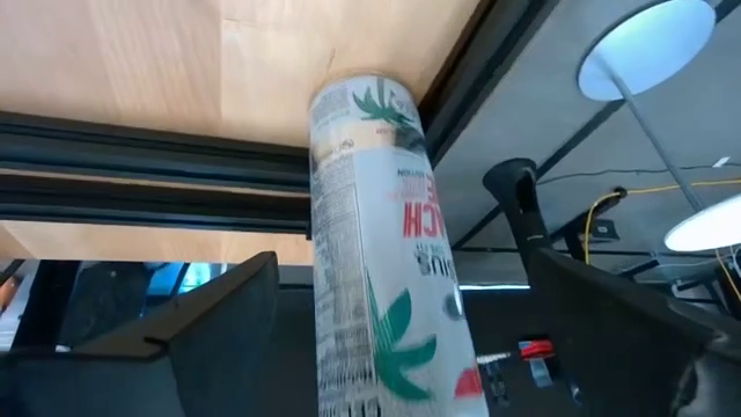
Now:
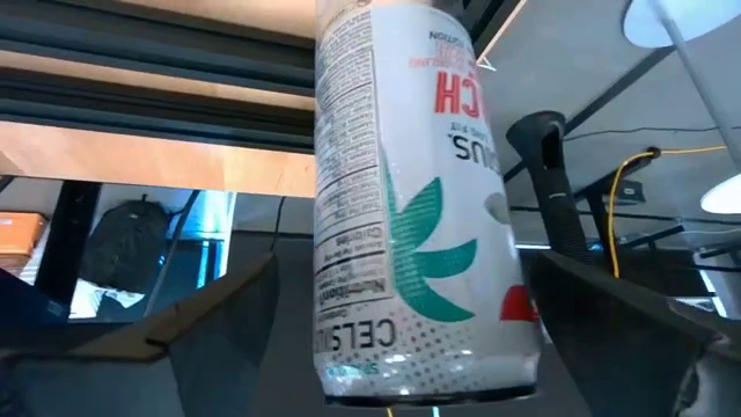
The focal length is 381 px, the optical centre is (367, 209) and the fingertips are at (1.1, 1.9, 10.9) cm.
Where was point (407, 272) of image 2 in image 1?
[388, 366]
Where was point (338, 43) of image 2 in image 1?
[330, 177]
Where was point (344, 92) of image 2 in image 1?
[336, 218]
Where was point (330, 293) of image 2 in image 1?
[331, 379]
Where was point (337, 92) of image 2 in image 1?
[330, 218]
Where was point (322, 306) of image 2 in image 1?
[325, 388]
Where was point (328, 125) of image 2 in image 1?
[324, 243]
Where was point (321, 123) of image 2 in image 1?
[318, 238]
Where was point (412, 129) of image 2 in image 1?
[387, 251]
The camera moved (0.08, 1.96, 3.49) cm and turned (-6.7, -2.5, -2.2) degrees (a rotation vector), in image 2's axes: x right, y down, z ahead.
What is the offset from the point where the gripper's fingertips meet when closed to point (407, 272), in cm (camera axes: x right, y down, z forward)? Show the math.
Same point in image 1: (388, 366)
Lens distortion: small
Corrected for the turn = (388, 366) rotated by (6.7, 2.5, 2.2) degrees = (399, 317)
Shift in y = 317 − 272 = 45 px
Pixels from centre = 317 − 209 = 108 px
Depth = (focal length × move down − pixels from centre × move ahead) ÷ shift = (381 × 1.96 − 108 × 3.49) ÷ 45 = (746.76 − 376.92) ÷ 45 = 369.84 ÷ 45 = 8.2 cm
Right of the camera = (x − centre x) × depth ÷ focal length = (407 − 367) × 8.2 ÷ 381 = 0.9 cm
Down from the camera = (y − centre y) × depth ÷ focal length = (272 − 209) × 8.2 ÷ 381 = 1.4 cm
From the fingertips = (right, down, depth) − fingertips = (0.9, 1.4, 8.2) − (1.1, 1.9, 10.9) = (-0.2, -0.5, -2.7) cm
Would closing now pinch that exact spot? maybe
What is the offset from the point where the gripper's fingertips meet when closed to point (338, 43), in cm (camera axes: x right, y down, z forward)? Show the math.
Same point in image 1: (330, 177)
Lens distortion: small
Corrected for the turn = (330, 177) rotated by (6.7, 2.5, 2.2) degrees = (348, 131)
Shift in y = 131 − 43 = 88 px
Pixels from centre = 131 − 209 = -78 px
Depth = (focal length × move down − pixels from centre × move ahead) ÷ shift = (381 × 1.96 − (-78) × 3.49) ÷ 88 = (746.76 − (-272.22)) ÷ 88 = 1018.98 ÷ 88 = 11.6 cm
Right of the camera = (x − centre x) × depth ÷ focal length = (338 − 367) × 11.6 ÷ 381 = -0.9 cm
Down from the camera = (y − centre y) × depth ÷ focal length = (43 − 209) × 11.6 ÷ 381 = -5.1 cm
From the fingertips = (right, down, depth) − fingertips = (-0.9, -5.1, 11.6) − (1.1, 1.9, 10.9) = (-2.0, -7.0, 0.7) cm
Would closing now pinch that exact spot? no
